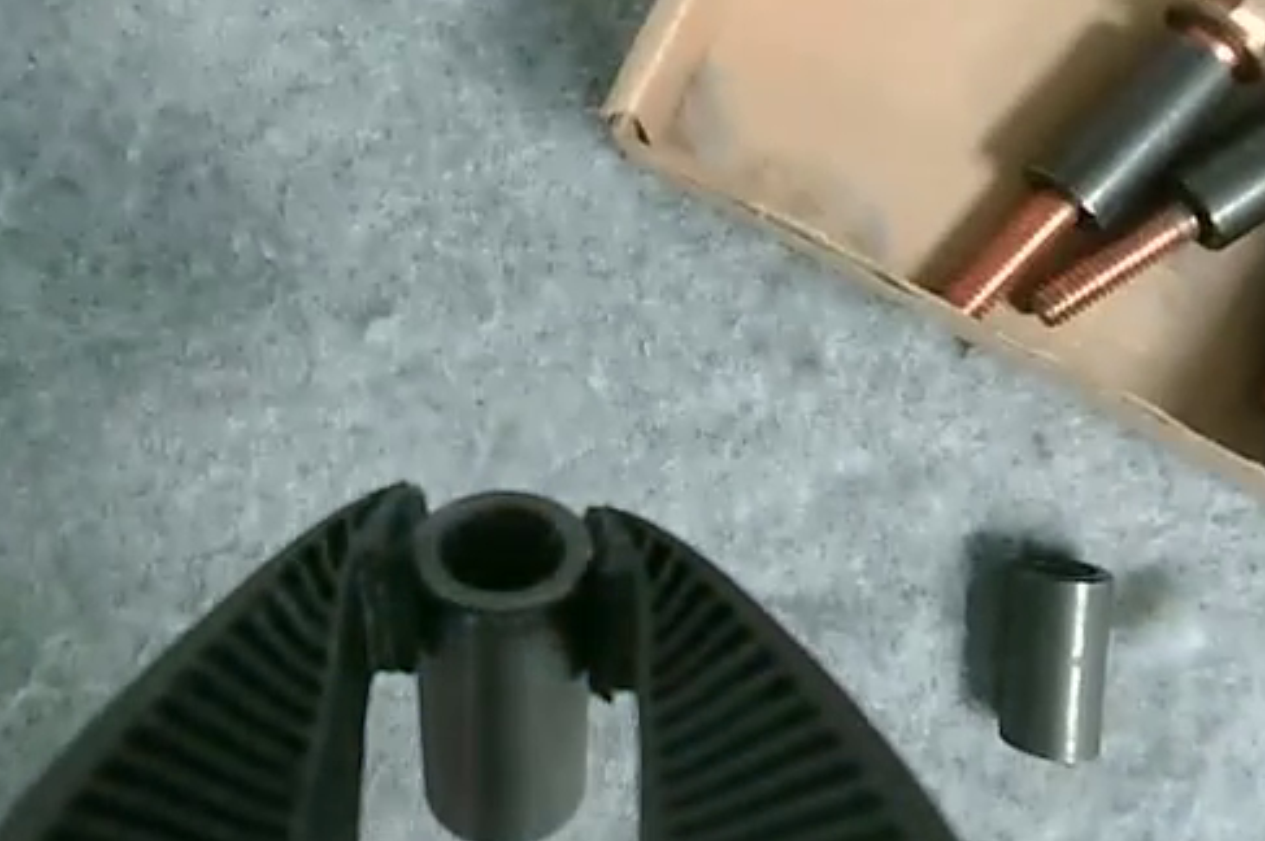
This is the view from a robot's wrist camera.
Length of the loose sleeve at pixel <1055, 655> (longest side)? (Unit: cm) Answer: roughly 4 centimeters
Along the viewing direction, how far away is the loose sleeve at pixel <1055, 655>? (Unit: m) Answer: roughly 0.21 meters
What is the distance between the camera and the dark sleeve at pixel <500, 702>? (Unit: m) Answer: roughly 0.11 meters
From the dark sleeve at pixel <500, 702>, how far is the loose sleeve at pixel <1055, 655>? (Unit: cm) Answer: roughly 14 centimeters
